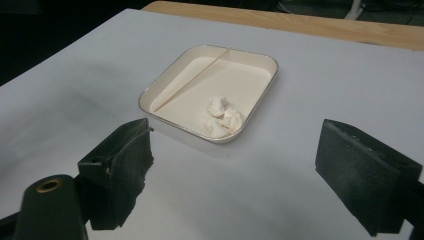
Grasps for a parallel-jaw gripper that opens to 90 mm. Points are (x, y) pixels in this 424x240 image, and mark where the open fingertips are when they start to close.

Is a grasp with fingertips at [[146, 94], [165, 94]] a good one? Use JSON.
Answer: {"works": true}

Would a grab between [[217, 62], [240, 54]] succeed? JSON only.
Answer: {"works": false, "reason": "off_balance"}

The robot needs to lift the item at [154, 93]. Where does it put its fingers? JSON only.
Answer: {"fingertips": [[155, 135], [175, 115]]}

